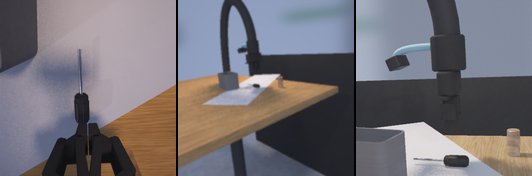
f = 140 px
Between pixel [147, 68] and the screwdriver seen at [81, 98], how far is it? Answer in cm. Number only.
10.3
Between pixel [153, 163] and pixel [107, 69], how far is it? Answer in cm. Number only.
21.3
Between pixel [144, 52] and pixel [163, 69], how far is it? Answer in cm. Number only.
3.9
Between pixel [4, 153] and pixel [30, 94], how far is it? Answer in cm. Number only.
13.5
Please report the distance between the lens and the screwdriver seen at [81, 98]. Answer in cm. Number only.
18.6
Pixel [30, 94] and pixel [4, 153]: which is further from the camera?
pixel [4, 153]
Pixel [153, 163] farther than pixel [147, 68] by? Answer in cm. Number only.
7.2
